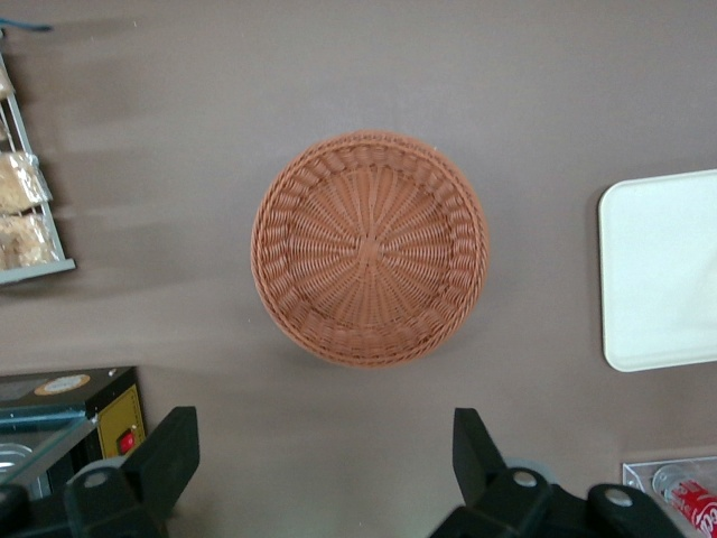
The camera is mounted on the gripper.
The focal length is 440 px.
<question>wrist view, how much up or down to line the jaws with the woven basket at pixel (370, 238)?</question>
<answer>up 3.1 centimeters</answer>
<question>Is the woven basket at pixel (370, 238) right of the gripper or left of it?</question>
<answer>right</answer>
<question>In gripper-forward terms, how far away is the woven basket at pixel (370, 238) from the tips?</question>
<answer>42.1 centimeters</answer>
